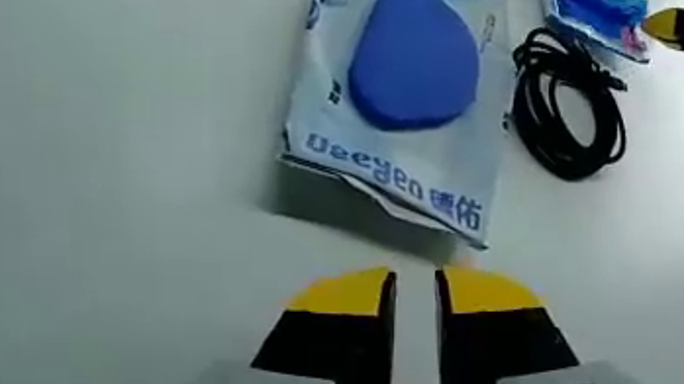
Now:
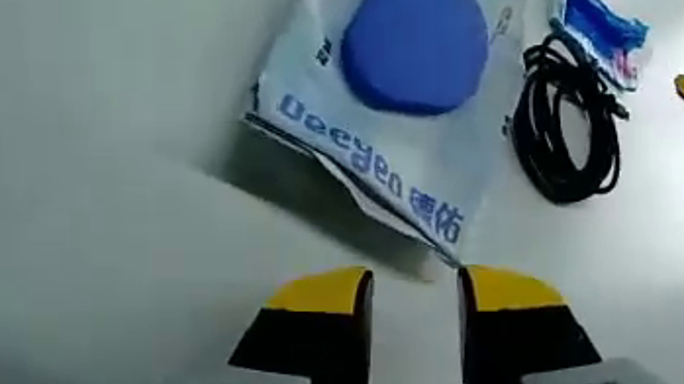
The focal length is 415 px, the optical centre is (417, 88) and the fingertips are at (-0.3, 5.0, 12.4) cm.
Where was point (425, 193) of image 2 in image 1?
[444, 191]
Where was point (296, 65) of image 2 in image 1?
[314, 108]
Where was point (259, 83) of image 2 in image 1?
[287, 129]
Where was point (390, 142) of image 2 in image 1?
[405, 154]
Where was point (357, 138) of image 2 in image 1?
[376, 157]
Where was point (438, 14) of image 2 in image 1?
[427, 36]
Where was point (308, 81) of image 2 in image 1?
[326, 119]
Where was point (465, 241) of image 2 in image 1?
[486, 226]
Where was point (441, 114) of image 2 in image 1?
[446, 123]
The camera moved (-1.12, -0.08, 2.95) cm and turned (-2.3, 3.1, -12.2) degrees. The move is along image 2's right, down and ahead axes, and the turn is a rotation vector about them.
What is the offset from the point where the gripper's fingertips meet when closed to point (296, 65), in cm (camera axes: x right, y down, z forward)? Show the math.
Same point in image 1: (314, 108)
Lens distortion: small
Without the rotation = (314, 108) rotated by (2.3, -3.1, 12.2) degrees = (290, 67)
Parallax in x = 290 - 296 = -6 px, too small to triangulate
Depth by eye ≈ 15.1 cm
Right of the camera = (x - centre x) × depth / focal length = (296 - 417) × 15.1 / 415 = -4.4 cm
Down from the camera = (y - centre y) × depth / focal length = (65 - 88) × 15.1 / 415 = -0.8 cm
From the fingertips = (right, down, depth) - fingertips = (-4.4, -0.8, 15.1) - (-0.3, 5.0, 12.4) = (-4.1, -5.8, 2.7) cm
Would the fingertips close on that exact spot? no
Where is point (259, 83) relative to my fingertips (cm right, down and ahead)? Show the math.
Same point in image 1: (287, 129)
Lens distortion: small
Without the rotation = (287, 129) rotated by (2.3, -3.1, 12.2) degrees = (258, 82)
Parallax in x = 258 - 259 = -1 px, too small to triangulate
Depth by eye ≈ 13.3 cm
Right of the camera ≈ -5.3 cm
Down from the camera ≈ -0.2 cm
From the fingertips = (right, down, depth) - fingertips = (-5.3, -0.2, 13.3) - (-0.3, 5.0, 12.4) = (-5.0, -5.2, 0.9) cm
Would the fingertips close on that exact spot? no
